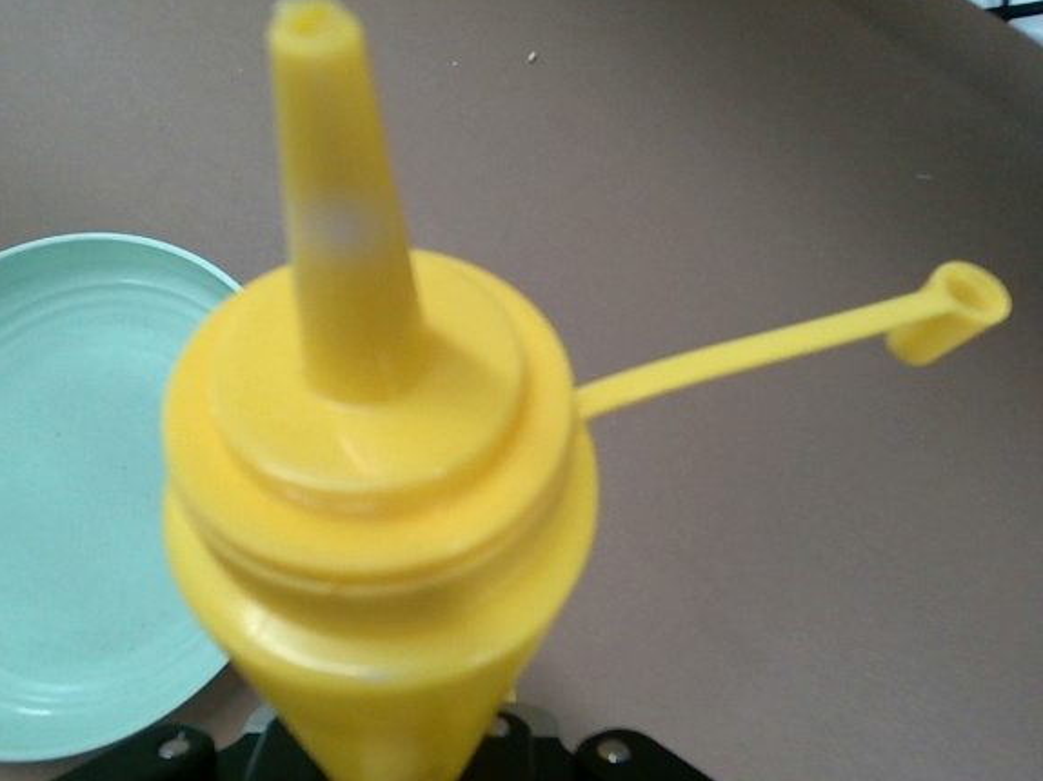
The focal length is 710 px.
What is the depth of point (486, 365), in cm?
6.5
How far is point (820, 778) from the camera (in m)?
0.24
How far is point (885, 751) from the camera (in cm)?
23.8
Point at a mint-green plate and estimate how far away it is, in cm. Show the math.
Location: (39, 634)
Edges: (59, 237), (59, 756)
Apparent span = 756 - 237 = 519 px
Real span ~ 19.7 cm
Depth = focal length * real span / apparent span = 710 * 19.7 / 519 = 26.9 cm
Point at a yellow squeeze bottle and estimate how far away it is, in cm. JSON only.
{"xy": [382, 491], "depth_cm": 5.9}
